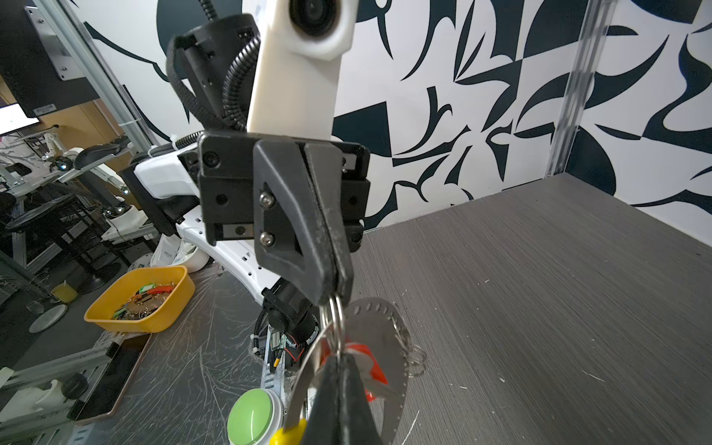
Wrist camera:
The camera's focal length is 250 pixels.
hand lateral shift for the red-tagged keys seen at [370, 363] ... 1.4 cm right
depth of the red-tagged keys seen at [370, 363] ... 10.6 cm
